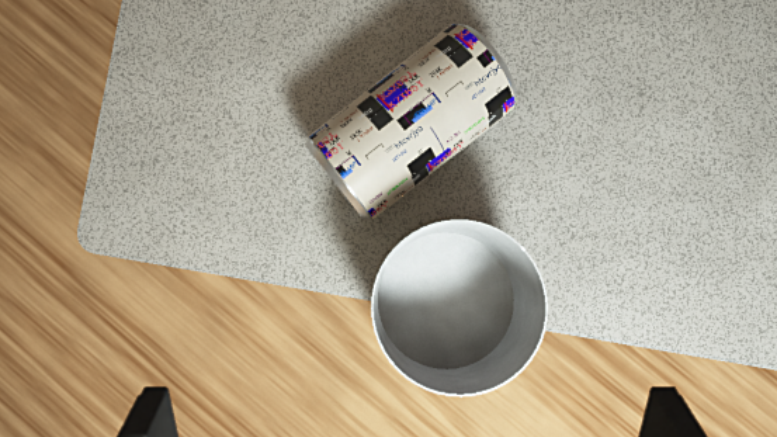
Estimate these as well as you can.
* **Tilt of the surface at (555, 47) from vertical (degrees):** 90
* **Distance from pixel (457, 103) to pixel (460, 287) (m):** 0.122
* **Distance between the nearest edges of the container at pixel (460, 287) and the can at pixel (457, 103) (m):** 0.023
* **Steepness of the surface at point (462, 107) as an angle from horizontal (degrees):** 30
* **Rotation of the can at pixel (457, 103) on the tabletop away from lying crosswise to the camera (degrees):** 38
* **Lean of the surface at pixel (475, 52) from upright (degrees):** 84
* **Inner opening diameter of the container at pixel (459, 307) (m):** 0.092
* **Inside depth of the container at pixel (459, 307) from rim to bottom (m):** 0.079
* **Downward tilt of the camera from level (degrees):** 85
